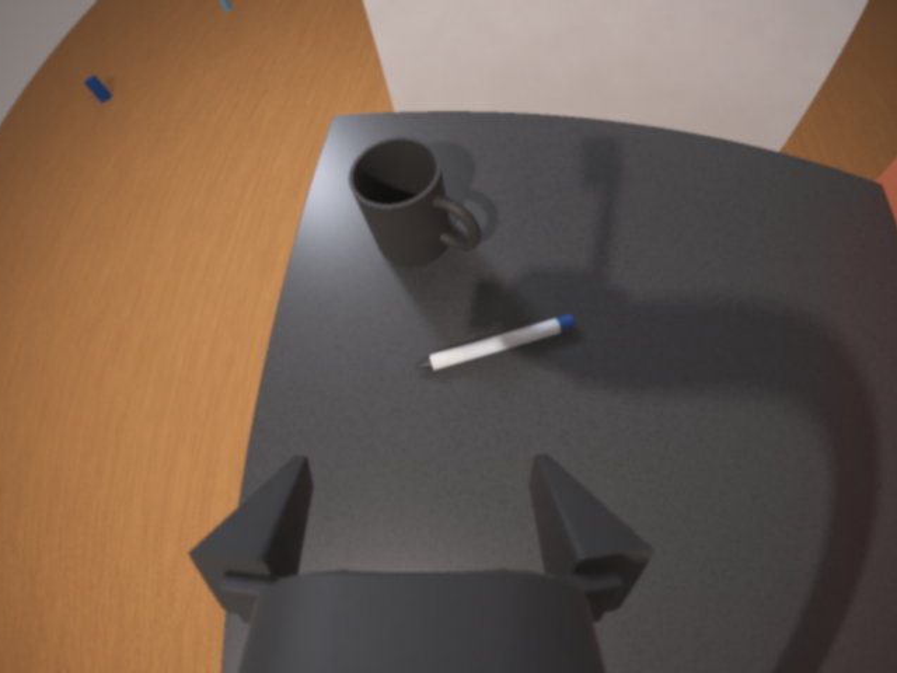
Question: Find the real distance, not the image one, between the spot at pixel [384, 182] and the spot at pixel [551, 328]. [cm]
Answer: 18.6

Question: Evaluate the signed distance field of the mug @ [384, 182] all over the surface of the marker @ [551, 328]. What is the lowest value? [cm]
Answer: 7.2

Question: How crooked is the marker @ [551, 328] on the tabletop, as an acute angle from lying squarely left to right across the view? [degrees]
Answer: 15

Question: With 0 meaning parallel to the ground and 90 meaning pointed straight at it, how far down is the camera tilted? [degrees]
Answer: 71

